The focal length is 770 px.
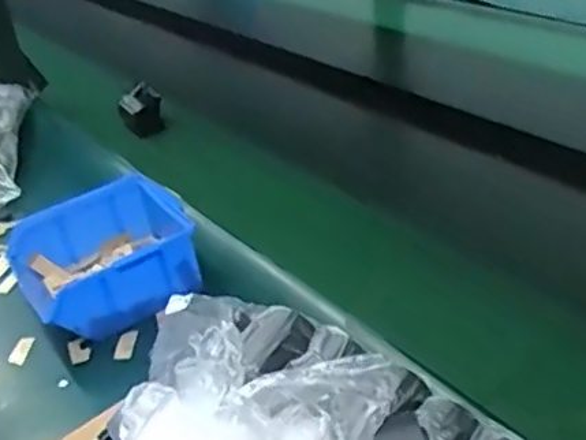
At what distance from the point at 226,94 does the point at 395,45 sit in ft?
1.346

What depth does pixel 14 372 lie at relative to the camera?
599 mm

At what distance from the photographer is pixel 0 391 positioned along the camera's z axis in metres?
0.590

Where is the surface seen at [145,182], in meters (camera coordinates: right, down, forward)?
(-0.131, -0.033, 0.685)

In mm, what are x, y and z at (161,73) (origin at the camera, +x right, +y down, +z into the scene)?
(-198, -222, 1168)

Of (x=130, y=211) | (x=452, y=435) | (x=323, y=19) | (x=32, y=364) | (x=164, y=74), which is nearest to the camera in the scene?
(x=452, y=435)

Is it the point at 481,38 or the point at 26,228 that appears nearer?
the point at 26,228

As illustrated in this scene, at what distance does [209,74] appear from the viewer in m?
1.193

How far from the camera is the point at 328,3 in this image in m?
2.009

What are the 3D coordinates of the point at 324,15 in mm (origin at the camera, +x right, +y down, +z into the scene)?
(82, -531, 2006)

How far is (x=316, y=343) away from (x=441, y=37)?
986mm

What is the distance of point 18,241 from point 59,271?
0.139 ft

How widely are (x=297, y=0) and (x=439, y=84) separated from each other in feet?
2.286

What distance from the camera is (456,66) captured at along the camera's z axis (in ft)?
4.567

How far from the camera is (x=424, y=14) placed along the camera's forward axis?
134.6cm

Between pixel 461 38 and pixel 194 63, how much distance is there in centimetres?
48.1

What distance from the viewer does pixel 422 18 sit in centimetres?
135.3

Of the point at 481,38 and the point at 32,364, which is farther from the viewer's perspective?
the point at 481,38

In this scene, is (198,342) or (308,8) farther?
(308,8)

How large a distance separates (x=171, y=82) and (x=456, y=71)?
533 millimetres

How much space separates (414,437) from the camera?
14.64 inches

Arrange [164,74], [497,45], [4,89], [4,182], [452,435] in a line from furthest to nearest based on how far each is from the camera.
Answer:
[497,45], [164,74], [4,89], [4,182], [452,435]

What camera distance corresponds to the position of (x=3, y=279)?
2.298 ft
